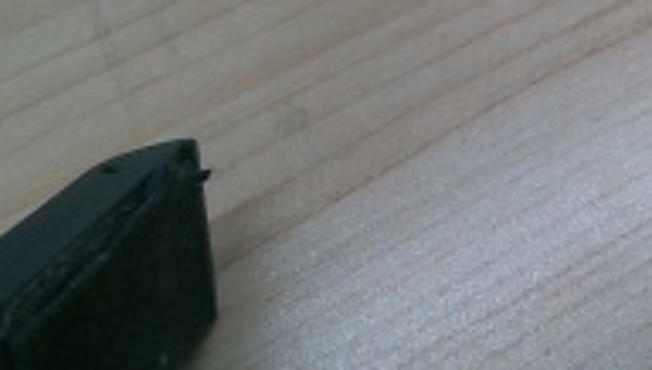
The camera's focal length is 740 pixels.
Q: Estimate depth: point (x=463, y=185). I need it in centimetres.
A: 10.3 centimetres, roughly.
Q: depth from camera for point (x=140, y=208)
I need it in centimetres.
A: 7.7 centimetres.
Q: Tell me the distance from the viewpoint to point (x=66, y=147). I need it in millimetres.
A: The depth is 118 millimetres.
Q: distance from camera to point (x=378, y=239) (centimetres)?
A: About 10.3 centimetres.
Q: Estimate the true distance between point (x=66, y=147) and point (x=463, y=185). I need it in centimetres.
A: roughly 5.9 centimetres
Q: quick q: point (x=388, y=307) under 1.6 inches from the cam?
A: no
